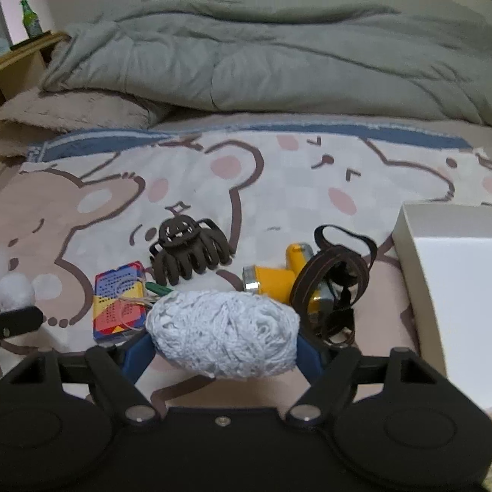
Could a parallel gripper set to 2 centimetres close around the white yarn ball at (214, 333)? No.
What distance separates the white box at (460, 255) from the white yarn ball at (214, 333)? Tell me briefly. It's about 31.2 centimetres.
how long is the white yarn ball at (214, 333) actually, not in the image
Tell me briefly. Roughly 6.3 centimetres.
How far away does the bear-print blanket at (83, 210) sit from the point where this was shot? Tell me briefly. Looks like 39.5 centimetres.
